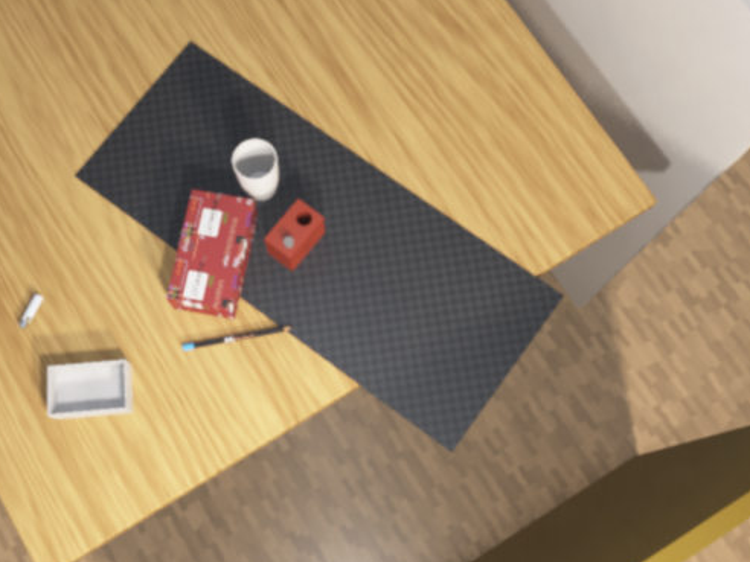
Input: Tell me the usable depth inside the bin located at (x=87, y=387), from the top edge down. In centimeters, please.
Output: 2.7
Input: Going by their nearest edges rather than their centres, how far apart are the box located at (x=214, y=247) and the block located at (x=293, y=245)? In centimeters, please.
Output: 2.3
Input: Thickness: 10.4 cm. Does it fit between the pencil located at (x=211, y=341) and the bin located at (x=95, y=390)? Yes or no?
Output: no
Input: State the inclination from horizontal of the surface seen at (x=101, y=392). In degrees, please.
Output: 0
